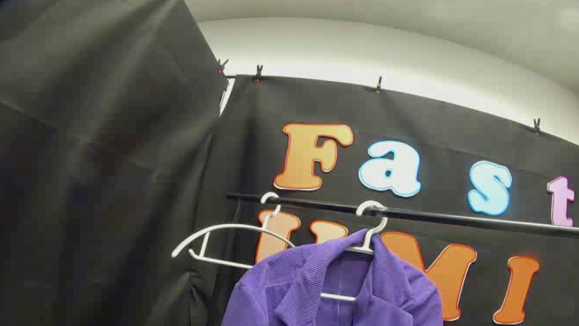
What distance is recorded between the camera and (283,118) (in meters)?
1.153

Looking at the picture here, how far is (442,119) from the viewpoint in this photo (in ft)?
3.260

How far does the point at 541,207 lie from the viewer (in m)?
0.743

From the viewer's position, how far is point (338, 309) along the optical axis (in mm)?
413

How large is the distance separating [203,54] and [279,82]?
38.8 centimetres

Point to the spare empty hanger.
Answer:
(232, 227)

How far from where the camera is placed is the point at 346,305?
40.9 centimetres

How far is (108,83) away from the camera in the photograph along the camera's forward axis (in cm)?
58.2

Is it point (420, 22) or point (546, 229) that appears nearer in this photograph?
point (546, 229)

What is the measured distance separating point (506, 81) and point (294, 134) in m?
1.906

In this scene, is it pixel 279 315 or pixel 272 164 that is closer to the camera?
pixel 279 315

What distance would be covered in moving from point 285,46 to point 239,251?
1.619 m

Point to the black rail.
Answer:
(463,220)

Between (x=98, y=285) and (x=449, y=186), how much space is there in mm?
1169

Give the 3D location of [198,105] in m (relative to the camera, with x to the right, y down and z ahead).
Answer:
(-0.369, -0.272, 1.068)

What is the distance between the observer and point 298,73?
1.258 meters

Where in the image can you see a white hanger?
(369, 232)

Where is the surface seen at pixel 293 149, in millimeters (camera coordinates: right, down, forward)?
(16, -60, 1078)

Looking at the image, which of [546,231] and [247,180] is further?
[247,180]

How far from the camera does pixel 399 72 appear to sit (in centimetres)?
173.9
